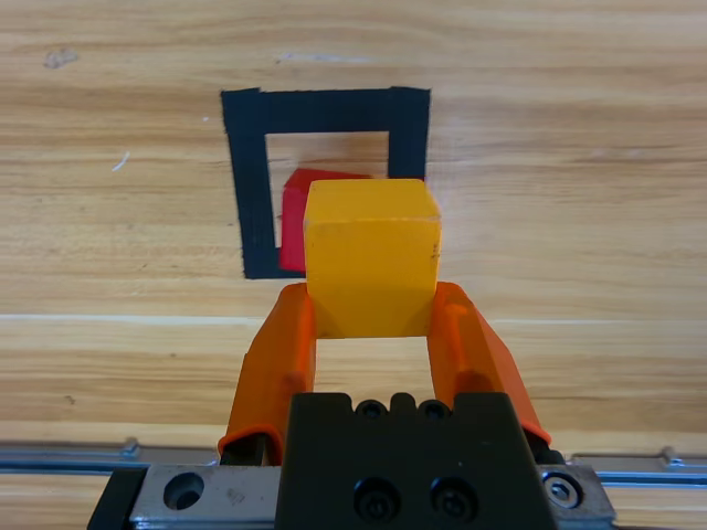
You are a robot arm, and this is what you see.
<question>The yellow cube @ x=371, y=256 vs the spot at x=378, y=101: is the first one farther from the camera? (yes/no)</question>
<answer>no</answer>
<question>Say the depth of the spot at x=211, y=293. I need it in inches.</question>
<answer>The camera is 10.3 inches from the spot at x=211, y=293.</answer>
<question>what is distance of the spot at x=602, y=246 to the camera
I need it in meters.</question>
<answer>I'd estimate 0.240 meters.</answer>
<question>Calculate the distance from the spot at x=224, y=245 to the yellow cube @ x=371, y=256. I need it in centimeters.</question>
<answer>Straight line: 14.3 centimeters.</answer>
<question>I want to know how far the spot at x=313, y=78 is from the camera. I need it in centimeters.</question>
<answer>I'd say 20.7 centimeters.</answer>
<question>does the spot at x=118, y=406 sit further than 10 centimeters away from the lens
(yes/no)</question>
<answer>yes</answer>
